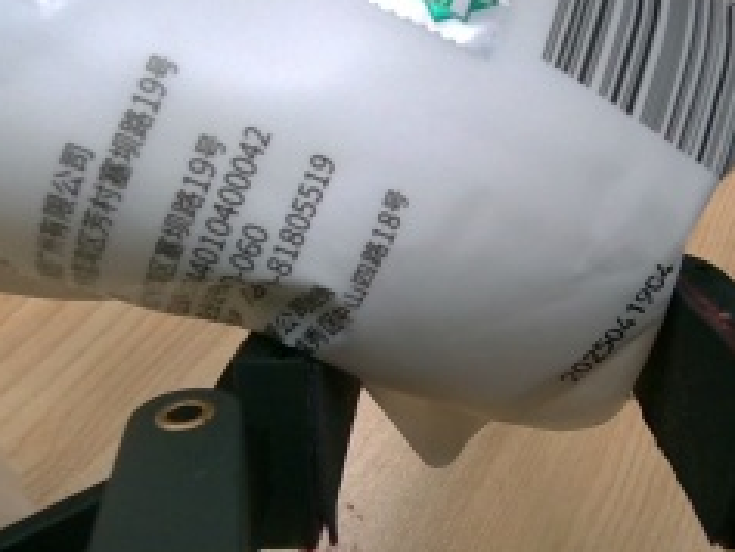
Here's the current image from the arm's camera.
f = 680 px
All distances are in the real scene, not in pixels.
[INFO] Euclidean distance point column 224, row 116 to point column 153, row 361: 24 centimeters
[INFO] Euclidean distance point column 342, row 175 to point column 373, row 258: 1 centimeter
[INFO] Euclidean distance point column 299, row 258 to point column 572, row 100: 3 centimeters
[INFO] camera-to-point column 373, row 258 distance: 7 centimeters
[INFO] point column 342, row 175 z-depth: 7 centimeters
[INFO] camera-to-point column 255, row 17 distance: 7 centimeters
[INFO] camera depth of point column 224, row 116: 7 centimeters
